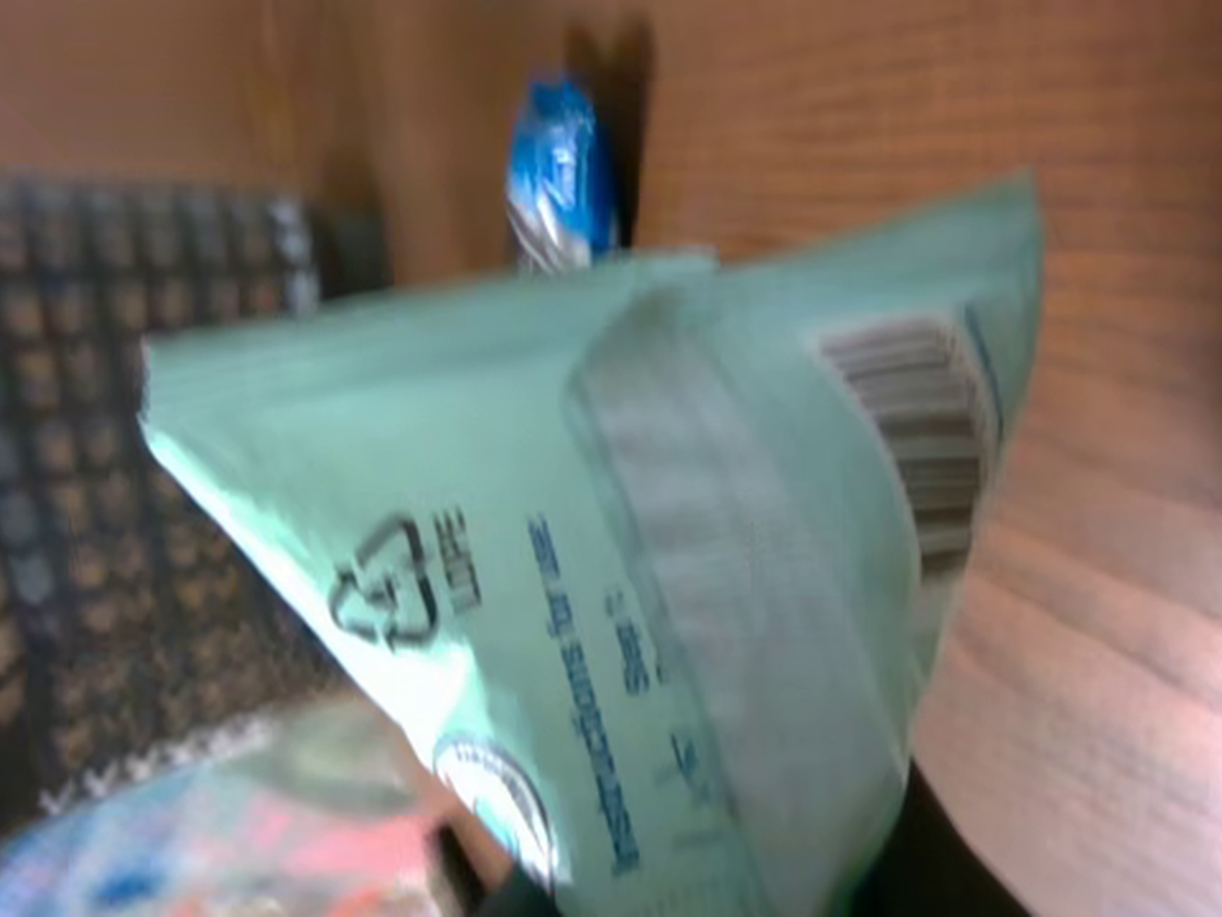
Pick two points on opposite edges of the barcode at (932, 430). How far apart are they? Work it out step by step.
Actual size ~ 2.0 cm
Edge pixels: (883, 323), (974, 519)
Apparent size = sqrt((974 - 883)**2 + (519 - 323)**2) = 216 px
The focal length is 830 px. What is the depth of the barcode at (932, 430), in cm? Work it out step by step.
Distance = focal length * actual size / apparent size = 830 * 2.0 / 216 = 7.7 cm
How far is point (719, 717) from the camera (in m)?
0.063
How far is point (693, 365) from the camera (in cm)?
7.3
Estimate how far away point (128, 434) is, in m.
0.458
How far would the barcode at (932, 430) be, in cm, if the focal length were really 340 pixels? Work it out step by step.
Distance = focal length * actual size / apparent size = 340 * 2.0 / 216 = 3.1 cm
